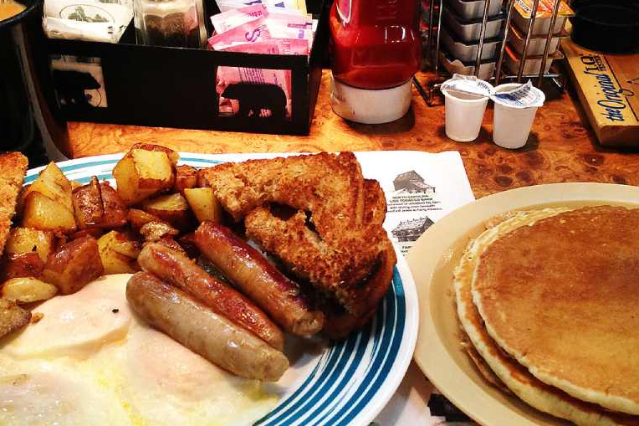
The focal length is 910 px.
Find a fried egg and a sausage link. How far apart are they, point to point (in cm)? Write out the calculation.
Fried egg: at (99, 392), depth ≈ 39.0 cm
Sausage link: at (202, 329), depth ≈ 39.5 cm
Offset in the image plane ≈ 5.1 cm
Depth offset = 39.5 - 39.0 = 0.5 cm
Straight-line distance = √(offset in the image plane² + depth offset²) = √(5.1² + 0.5²) = 5.1 cm
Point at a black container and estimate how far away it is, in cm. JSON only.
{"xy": [186, 84], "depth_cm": 61.0}
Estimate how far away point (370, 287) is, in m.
0.409
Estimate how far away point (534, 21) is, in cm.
64.2
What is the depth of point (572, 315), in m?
0.418
